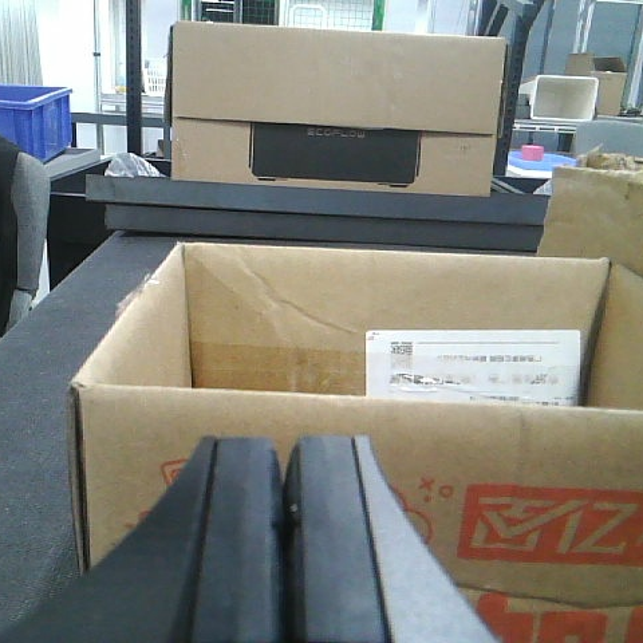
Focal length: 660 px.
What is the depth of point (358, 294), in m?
0.350
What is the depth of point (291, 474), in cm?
9.3
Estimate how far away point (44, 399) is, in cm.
49.5
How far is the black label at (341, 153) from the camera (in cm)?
99.2
